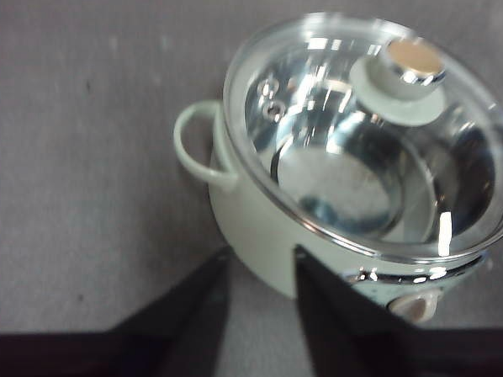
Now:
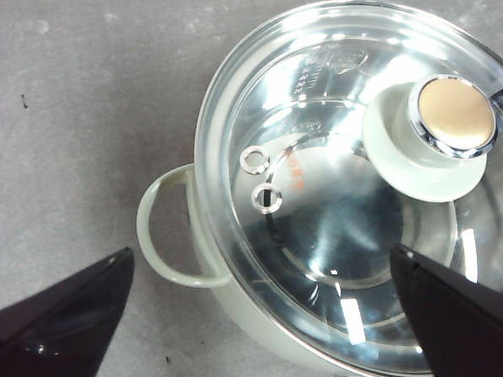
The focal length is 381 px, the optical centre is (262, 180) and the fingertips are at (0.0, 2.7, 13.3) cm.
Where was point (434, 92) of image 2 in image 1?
[397, 46]
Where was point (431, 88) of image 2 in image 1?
[395, 44]
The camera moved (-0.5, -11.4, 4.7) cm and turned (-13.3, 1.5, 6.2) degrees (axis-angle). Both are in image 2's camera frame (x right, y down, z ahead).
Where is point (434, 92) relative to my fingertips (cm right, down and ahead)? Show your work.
In image 1: (397, 46)
Lens distortion: small
With the camera's turn undone = (397, 46) rotated by (13.3, -1.5, -6.2) degrees = (380, -78)
Parallax in y = -78 - 92 = -170 px
Pixels from centre = -78 - 180 = -258 px
Depth = (focal length · move down - pixels from centre · move ahead) / parallax = (381 · (-11.4) - (-258) · 4.7) / (-170) = (-4343.4 - (-1212.6)) / (-170) = -3130.8 / (-170) = 18.4 cm
Right of the camera = (x - centre x) · depth / focal length = (434 - 262) · 18.4 / 381 = 8.3 cm
Down from the camera = (y - centre y) · depth / focal length = (92 - 180) · 18.4 / 381 = -4.2 cm
From the fingertips = (right, down, depth) - fingertips = (8.3, -4.2, 18.4) - (0.0, 2.7, 13.3) = (8.3, -6.9, 5.1) cm
Would the fingertips close on that exact spot? no
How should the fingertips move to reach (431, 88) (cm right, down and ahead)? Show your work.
In image 1: (395, 44)
Lens distortion: small
With the camera's turn undone = (395, 44) rotated by (13.3, -1.5, -6.2) degrees = (378, -80)
Parallax in y = -80 - 88 = -168 px
Pixels from centre = -80 - 180 = -260 px
Depth = (focal length · move down - pixels from centre · move ahead) / parallax = (381 · (-11.4) - (-260) · 4.7) / (-168) = (-4343.4 - (-1222)) / (-168) = -3121.4 / (-168) = 18.6 cm
Right of the camera = (x - centre x) · depth / focal length = (431 - 262) · 18.6 / 381 = 8.3 cm
Down from the camera = (y - centre y) · depth / focal length = (88 - 180) · 18.6 / 381 = -4.5 cm
From the fingertips = (right, down, depth) - fingertips = (8.3, -4.5, 18.6) - (0.0, 2.7, 13.3) = (8.3, -7.2, 5.3) cm
Would the fingertips close on that exact spot? no
